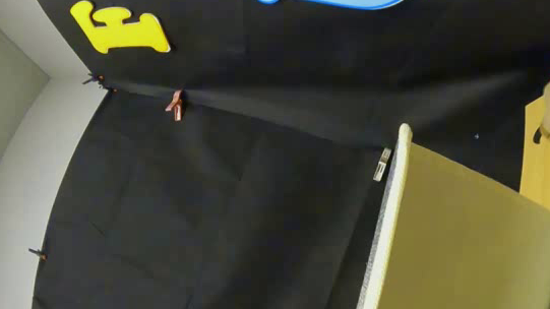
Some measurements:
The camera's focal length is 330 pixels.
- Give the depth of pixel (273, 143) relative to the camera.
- 111.2 cm
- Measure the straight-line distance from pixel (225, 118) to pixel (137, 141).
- 38.4 cm
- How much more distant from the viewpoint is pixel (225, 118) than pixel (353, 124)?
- 16.6 cm
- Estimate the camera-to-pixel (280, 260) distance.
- 94.8 cm
